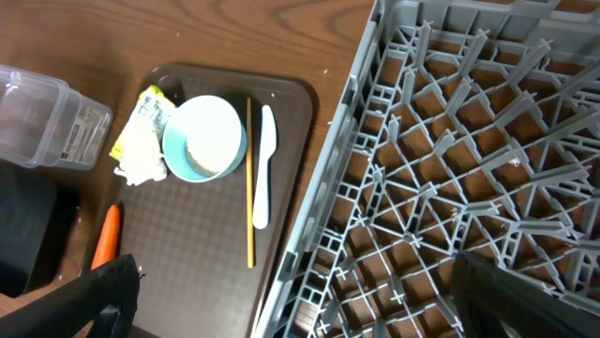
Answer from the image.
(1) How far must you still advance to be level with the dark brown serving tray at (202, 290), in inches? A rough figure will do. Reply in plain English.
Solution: The approach-axis offset between the TCP and the dark brown serving tray at (202, 290) is 9 in.
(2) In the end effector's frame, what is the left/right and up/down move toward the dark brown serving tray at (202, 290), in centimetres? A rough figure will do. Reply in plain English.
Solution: Aligning the claw with the dark brown serving tray at (202, 290) in the tool frame takes 13 cm left and 26 cm down.
